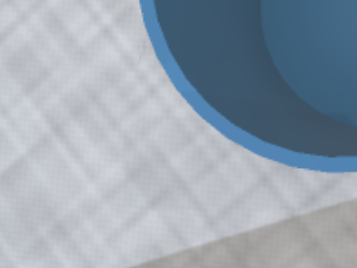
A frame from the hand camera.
Input: camera to the point at (307, 42) distance pls
No need to be exact.
Output: ~9 inches
Input: From this vantage point, how far off is the point at (317, 96)? No need to be exact.
Output: ~9 inches
Input: Depth estimate for the point at (221, 202), please. No need to be exact.
Output: ~9 inches
Input: How far is the point at (352, 49) from where the picture was taken? No need to be exact.
Output: ~8 inches
Input: the depth at the point at (213, 236)? No need to be exact.
Output: ~9 inches
Input: Checking: how far is the point at (249, 263) from my camera right now? No need to be exact.
Output: ~9 inches
